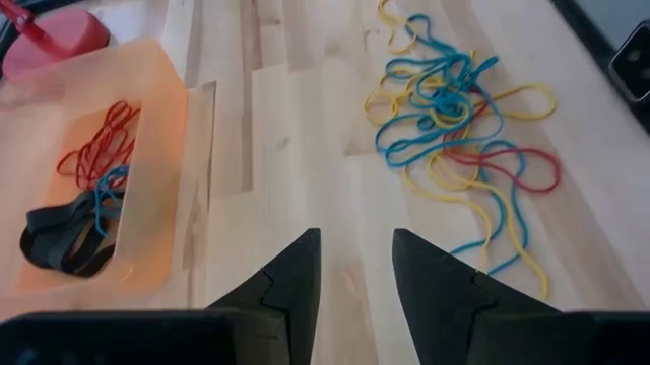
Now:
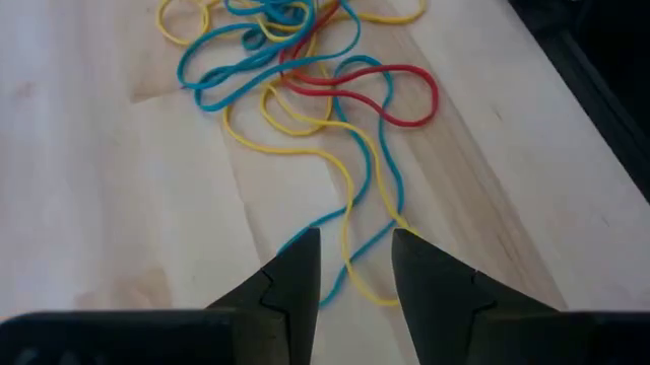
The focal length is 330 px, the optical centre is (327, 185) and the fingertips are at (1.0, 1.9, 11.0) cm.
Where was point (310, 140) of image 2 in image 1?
[461, 193]
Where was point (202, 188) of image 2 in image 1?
[387, 215]
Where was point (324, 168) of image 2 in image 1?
[470, 213]
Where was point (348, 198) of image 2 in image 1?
[487, 234]
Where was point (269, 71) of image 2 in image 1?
[437, 146]
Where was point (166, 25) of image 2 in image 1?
[368, 110]
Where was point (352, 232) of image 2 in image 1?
[488, 258]
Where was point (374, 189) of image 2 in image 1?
[506, 231]
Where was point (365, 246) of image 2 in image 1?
[495, 269]
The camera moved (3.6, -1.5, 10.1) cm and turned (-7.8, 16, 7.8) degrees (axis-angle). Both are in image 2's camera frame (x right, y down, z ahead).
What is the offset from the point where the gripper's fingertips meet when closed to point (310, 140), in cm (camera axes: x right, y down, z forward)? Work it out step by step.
Same point in image 1: (461, 193)
Lens distortion: small
Without the rotation = (461, 193) rotated by (7.8, -16, -7.8) degrees = (360, 138)
Parallax in x = 360 − 310 = 50 px
Pixels from centre = 360 − 327 = 33 px
Depth = (focal length × move right − pixels from centre × move ahead) ÷ parallax = (330 × 3.6 − 33 × 10.1) ÷ 50 = (1188 − 333.3) ÷ 50 = 854.7 ÷ 50 = 17.1 cm
Right of the camera = (x − centre x) × depth ÷ focal length = (310 − 327) × 17.1 ÷ 330 = -0.9 cm
Down from the camera = (y − centre y) × depth ÷ focal length = (140 − 185) × 17.1 ÷ 330 = -2.3 cm
Offset = (right, down, depth) − fingertips = (-0.9, -2.3, 17.1) − (1.0, 1.9, 11.0) = (-1.9, -4.2, 6.1) cm
Between the fingers? no
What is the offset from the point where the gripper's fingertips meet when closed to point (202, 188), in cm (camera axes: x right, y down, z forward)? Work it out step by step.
Same point in image 1: (387, 215)
Lens distortion: small
Without the rotation = (387, 215) rotated by (7.8, -16, -7.8) degrees = (295, 168)
Parallax in x = 295 − 202 = 93 px
Pixels from centre = 295 − 327 = -32 px
Depth = (focal length × move right − pixels from centre × move ahead) ÷ parallax = (330 × 3.6 − (-32) × 10.1) ÷ 93 = (1188 − (-323.2)) ÷ 93 = 1511.2 ÷ 93 = 16.2 cm
Right of the camera = (x − centre x) × depth ÷ focal length = (202 − 327) × 16.2 ÷ 330 = -6.1 cm
Down from the camera = (y − centre y) × depth ÷ focal length = (188 − 185) × 16.2 ÷ 330 = 0.1 cm
Offset = (right, down, depth) − fingertips = (-6.1, 0.1, 16.2) − (1.0, 1.9, 11.0) = (-7.1, -1.8, 5.2) cm
Between the fingers? no
